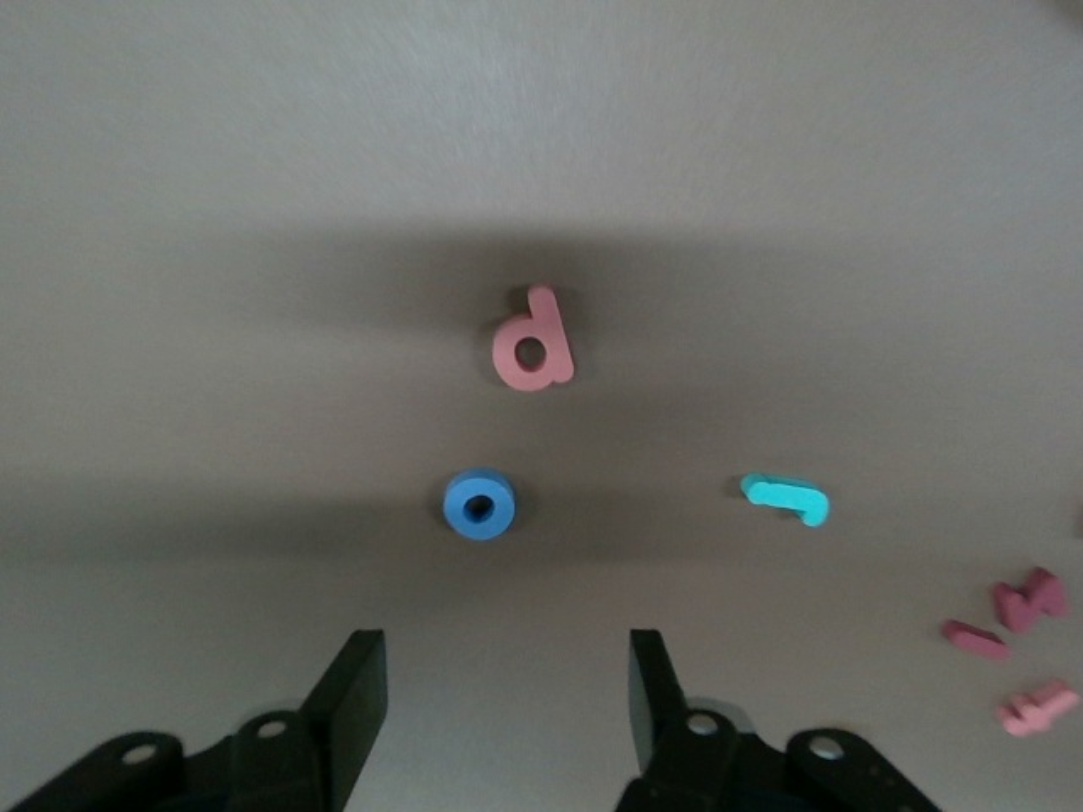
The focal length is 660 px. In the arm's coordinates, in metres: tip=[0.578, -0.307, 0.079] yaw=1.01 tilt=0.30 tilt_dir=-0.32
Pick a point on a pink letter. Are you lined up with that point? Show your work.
Pink letter: pixel (544, 325)
Spot straight below the gripper: (501, 509)
Offset right in the picture ≈ 0.016 m
Offset up in the picture ≈ 0.066 m
Picture right, in the arm's axes = (cos(yaw), sin(yaw)) = (cos(1.01), sin(1.01)) = (0.532, 0.847)
Picture up, in the arm's axes = (-sin(yaw), cos(yaw)) = (-0.847, 0.532)
Move = offset right × picture right + offset up × picture up = 0.016 × (0.532, 0.847) + 0.066 × (-0.847, 0.532) = (-0.047, 0.049) m
Goal = tip + move = (0.578, -0.307) + (-0.047, 0.049) = (0.531, -0.258) m
Length of the move = √((-0.047)² + 0.049²) = 0.068 m
Lined up (within 0.02 m)? 0.068 ≥ 0.02, so no
